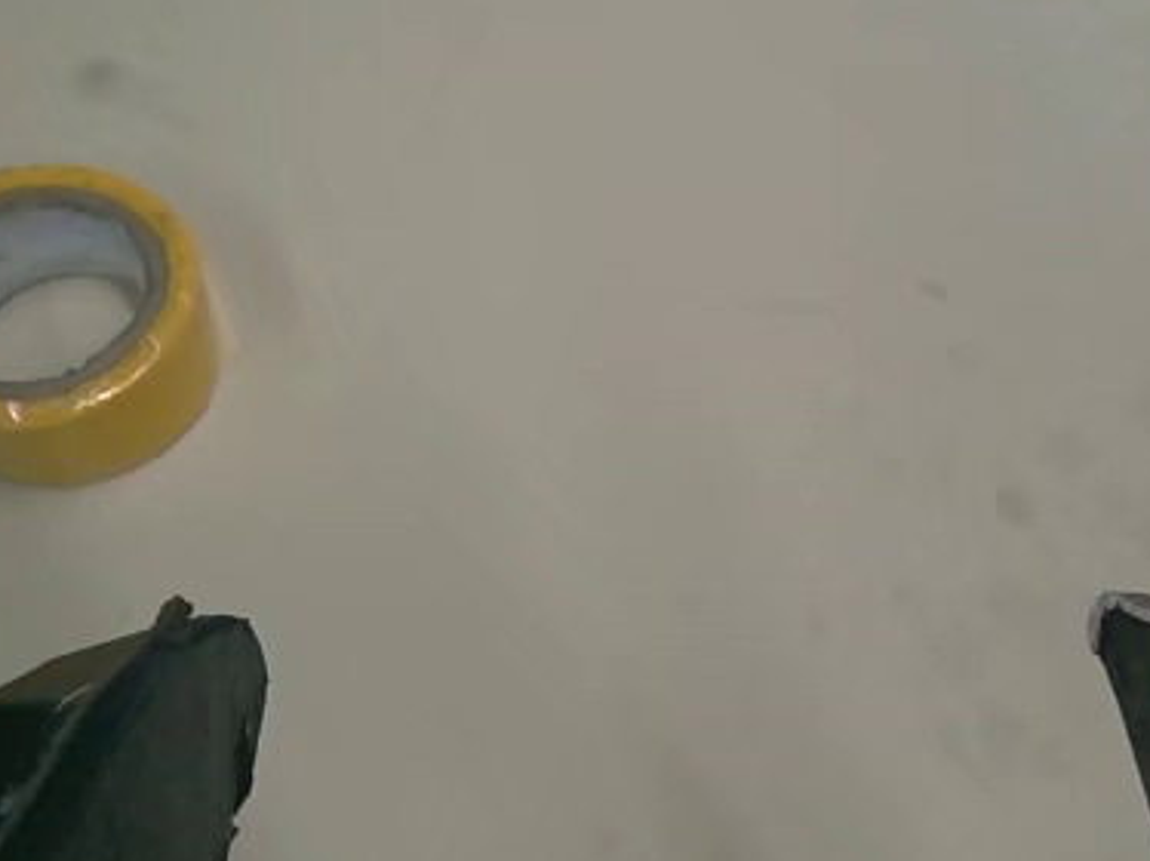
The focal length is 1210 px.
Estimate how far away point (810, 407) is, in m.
0.20
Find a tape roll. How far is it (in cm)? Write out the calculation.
Pixel: (4, 232)
Endpoints: (13, 172), (70, 483)
Apparent size = √((70 - 13)² + (483 - 172)²) = 316 px
True size ≈ 4.9 cm
Depth = focal length · true size / apparent size = 1210 · 4.9 / 316 = 18.8 cm
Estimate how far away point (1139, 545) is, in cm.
19.5
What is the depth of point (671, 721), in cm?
17.3
